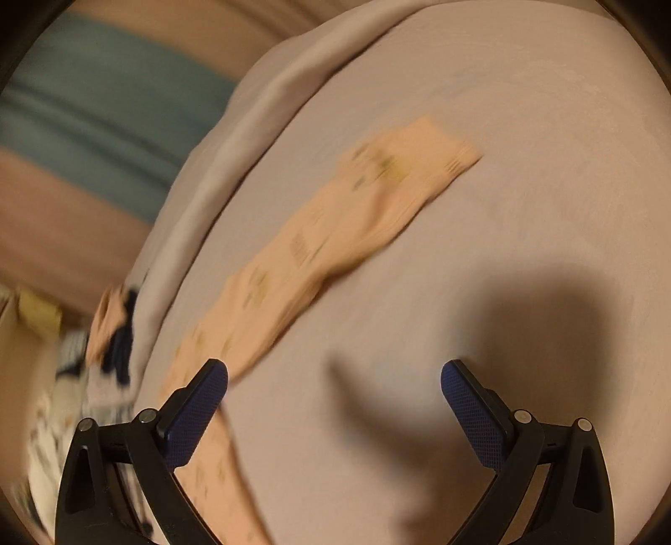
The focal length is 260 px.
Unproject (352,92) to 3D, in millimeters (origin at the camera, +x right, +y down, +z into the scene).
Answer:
(22, -244, 258)

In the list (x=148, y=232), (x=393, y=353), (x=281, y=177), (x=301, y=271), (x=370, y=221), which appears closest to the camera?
(x=393, y=353)

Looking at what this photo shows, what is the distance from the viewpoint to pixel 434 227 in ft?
0.45

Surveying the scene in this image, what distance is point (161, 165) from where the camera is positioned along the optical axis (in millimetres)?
919

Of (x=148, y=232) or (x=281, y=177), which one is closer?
(x=281, y=177)

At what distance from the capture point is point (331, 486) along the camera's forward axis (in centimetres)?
12.1

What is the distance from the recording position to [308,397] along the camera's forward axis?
0.16 metres

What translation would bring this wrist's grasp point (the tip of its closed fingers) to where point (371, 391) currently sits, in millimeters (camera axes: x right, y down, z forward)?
(19, 18, 2)

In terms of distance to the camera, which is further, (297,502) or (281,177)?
(281,177)

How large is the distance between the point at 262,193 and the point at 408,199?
0.23 m

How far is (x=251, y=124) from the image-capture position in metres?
0.37

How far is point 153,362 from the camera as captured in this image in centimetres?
54.5

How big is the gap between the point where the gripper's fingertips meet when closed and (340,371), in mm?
22

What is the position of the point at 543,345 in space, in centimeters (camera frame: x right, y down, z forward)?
(8.6, 2.3, 8.0)

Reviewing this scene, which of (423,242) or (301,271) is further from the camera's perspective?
(301,271)

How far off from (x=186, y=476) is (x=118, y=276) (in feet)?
4.19

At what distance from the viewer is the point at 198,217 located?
1.380 ft

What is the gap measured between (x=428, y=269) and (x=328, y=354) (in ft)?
0.26

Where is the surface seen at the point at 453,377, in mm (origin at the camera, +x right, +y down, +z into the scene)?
(49, 36, 95)

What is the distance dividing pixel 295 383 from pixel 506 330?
13.5 cm

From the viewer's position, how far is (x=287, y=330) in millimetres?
193

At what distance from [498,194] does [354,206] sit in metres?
0.10

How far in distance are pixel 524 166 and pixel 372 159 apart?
0.11 metres

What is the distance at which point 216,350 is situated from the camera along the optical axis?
261 millimetres

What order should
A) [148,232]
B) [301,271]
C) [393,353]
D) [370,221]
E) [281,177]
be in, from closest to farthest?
[393,353], [370,221], [301,271], [281,177], [148,232]

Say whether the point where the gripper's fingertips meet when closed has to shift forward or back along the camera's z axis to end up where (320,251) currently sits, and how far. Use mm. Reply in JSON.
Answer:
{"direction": "forward", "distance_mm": 52}

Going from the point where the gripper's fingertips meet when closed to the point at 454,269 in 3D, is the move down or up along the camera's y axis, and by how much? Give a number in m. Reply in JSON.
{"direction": "up", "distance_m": 0.046}
